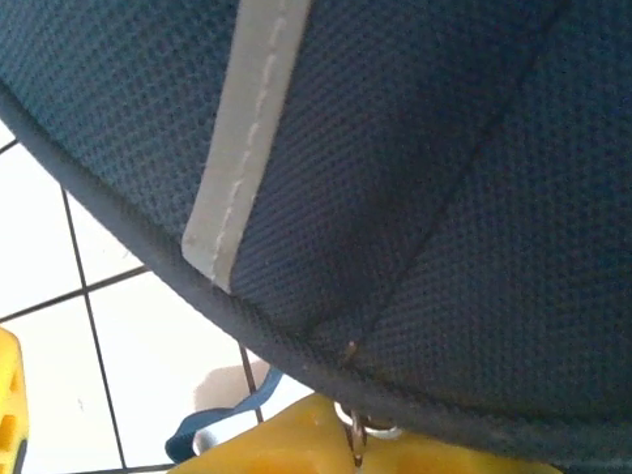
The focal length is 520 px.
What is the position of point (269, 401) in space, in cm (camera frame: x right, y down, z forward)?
(-2.0, 7.3, 23.1)

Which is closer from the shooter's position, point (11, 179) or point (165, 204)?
point (165, 204)

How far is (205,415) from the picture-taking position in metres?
0.250

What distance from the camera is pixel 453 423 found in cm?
5.7

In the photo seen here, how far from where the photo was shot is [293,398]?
22.4 cm

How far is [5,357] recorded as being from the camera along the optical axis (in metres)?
0.152

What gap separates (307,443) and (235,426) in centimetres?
18.3

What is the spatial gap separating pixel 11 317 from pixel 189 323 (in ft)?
0.494

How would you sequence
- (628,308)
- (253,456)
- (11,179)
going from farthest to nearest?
(11,179) → (253,456) → (628,308)

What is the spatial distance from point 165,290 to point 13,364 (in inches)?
4.29

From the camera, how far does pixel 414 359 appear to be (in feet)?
0.195

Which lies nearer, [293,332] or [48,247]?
[293,332]

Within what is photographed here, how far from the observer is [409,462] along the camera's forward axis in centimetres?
6.8

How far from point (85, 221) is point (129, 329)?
0.066 metres

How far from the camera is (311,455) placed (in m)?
0.070

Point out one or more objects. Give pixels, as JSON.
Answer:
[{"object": "metal ring", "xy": [355, 426]}]

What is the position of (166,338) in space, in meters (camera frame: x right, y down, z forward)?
(-0.074, 0.051, 0.263)

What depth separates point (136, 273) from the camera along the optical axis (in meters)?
0.272
